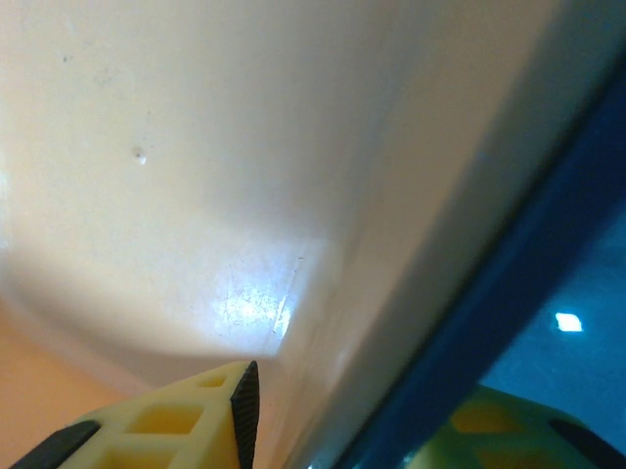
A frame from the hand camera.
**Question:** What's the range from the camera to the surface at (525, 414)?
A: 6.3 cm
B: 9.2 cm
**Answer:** A

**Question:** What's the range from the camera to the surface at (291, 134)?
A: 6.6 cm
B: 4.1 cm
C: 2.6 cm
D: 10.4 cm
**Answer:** D

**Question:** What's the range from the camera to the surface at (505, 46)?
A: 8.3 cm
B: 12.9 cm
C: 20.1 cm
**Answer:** A

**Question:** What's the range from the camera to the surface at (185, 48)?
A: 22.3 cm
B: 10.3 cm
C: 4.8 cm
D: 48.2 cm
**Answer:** B

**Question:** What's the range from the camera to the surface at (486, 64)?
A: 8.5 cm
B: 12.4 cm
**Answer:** A

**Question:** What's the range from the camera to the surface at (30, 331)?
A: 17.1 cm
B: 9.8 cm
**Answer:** A

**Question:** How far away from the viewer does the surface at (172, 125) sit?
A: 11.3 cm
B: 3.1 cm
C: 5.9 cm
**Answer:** A

